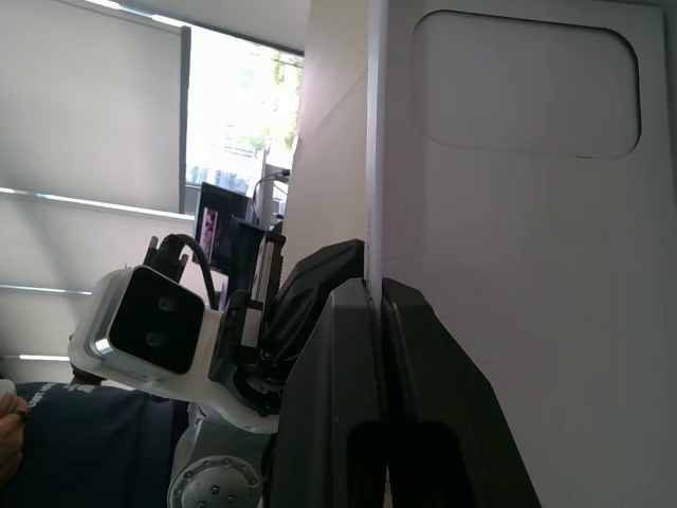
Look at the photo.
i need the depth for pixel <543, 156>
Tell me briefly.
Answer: 12.2 cm from the camera.
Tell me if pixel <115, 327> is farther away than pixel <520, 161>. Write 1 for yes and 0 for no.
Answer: 1
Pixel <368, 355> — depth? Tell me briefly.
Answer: Close to 6.7 cm.
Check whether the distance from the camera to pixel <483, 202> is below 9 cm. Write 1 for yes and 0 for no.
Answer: 0
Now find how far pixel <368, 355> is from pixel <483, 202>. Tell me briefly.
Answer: About 6.9 cm.
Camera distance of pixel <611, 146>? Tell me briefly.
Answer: Somewhere near 12.6 cm.
